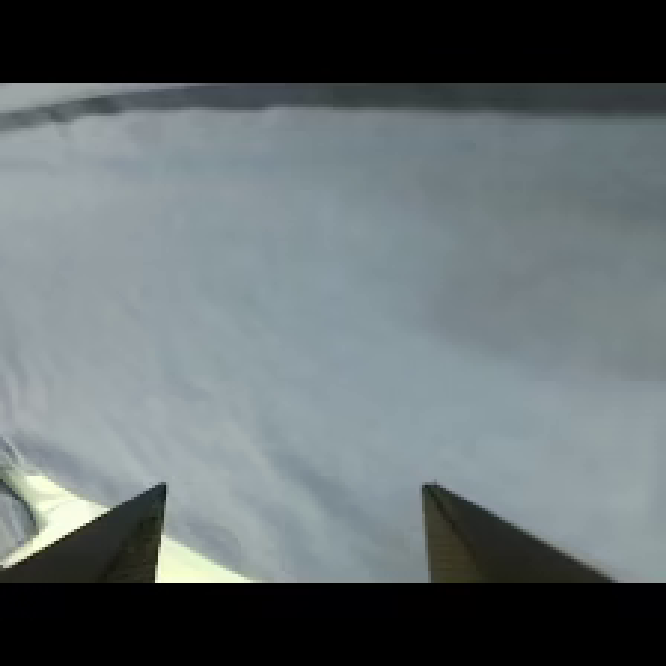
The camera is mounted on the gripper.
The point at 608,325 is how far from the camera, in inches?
6.8 in.
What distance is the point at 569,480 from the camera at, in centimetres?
19.8 cm.
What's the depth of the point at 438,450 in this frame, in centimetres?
22.4 cm.
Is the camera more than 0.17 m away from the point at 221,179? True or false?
True.
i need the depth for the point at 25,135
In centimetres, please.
29.8 cm.
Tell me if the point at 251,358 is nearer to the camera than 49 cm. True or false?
True.
